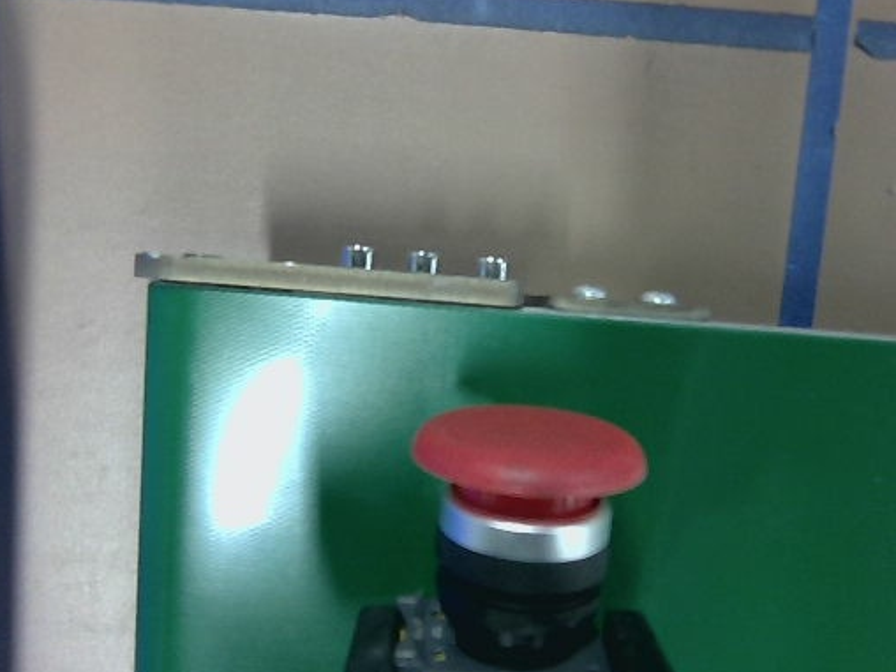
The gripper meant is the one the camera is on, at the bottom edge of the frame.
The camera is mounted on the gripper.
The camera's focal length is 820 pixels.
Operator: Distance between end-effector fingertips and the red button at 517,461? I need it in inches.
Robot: It's 1.9 in.
